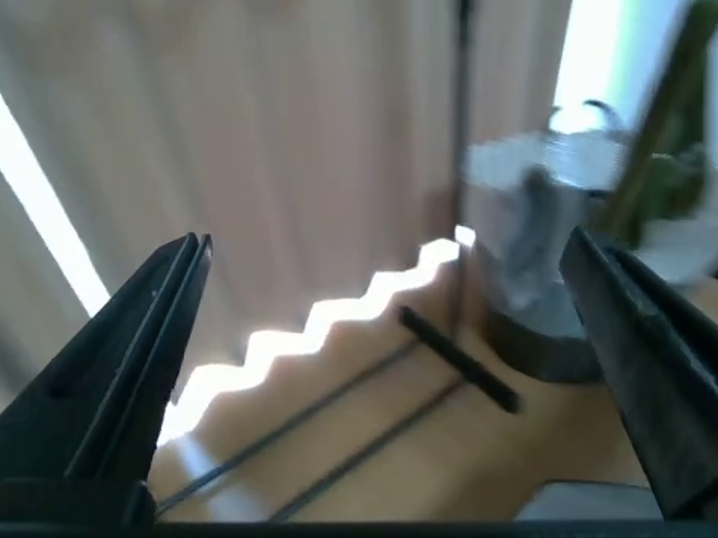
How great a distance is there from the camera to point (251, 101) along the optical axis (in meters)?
0.871

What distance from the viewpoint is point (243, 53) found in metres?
0.818

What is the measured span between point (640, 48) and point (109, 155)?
131.4cm

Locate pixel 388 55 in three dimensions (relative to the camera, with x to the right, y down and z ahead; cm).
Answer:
(6.0, -44.6, 101.9)

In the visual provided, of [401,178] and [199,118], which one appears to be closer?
[199,118]

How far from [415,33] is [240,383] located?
878 millimetres

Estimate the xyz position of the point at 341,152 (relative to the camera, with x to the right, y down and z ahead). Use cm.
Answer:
(-3.9, -25.3, 106.5)

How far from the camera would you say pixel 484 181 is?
92.8 centimetres

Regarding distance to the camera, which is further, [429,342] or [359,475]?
[429,342]

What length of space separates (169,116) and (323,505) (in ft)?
2.500

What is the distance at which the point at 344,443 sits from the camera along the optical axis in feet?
3.385

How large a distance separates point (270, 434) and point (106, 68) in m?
0.759

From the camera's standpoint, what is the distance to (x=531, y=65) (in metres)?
1.320

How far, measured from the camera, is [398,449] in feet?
3.321

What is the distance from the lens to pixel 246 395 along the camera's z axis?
1140mm

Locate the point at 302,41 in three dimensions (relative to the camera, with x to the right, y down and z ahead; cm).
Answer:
(-10.4, -41.7, 89.2)

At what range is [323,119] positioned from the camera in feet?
3.279

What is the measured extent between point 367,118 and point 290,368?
0.611 m

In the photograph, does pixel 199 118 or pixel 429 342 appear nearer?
pixel 199 118

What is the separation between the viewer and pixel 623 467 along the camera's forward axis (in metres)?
0.947

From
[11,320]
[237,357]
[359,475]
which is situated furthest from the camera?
[237,357]

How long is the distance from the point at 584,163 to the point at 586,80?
0.474 metres

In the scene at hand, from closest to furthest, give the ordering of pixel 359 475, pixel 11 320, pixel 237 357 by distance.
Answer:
pixel 11 320, pixel 359 475, pixel 237 357
